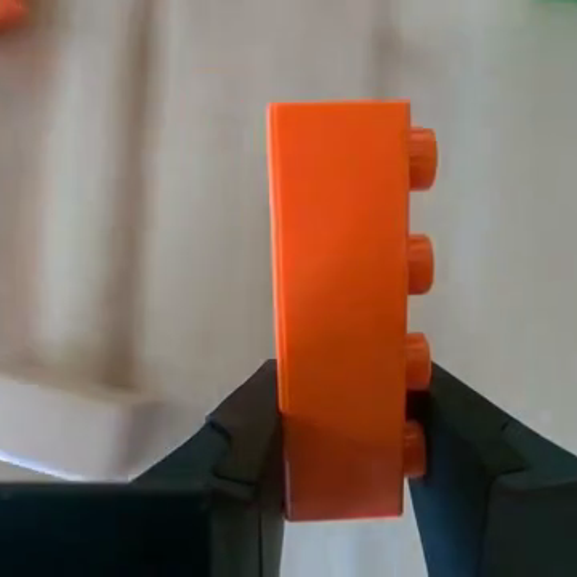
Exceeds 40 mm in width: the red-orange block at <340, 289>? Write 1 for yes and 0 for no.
0
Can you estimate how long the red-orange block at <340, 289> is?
66 mm
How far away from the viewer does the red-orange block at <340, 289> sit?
80 mm
